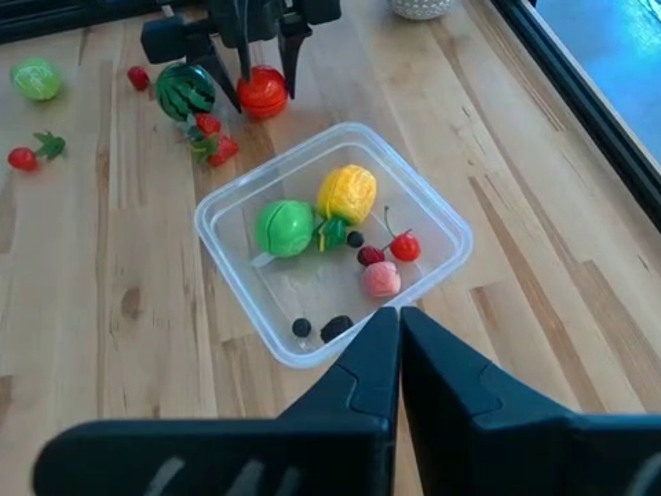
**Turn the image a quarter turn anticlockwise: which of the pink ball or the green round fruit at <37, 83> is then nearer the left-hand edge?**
The green round fruit.

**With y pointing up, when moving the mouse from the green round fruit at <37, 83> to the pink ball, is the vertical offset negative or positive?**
Negative.

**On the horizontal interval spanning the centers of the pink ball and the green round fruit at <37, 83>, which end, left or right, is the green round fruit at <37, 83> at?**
Left.

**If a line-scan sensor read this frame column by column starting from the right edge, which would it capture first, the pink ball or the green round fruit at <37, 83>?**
The pink ball.

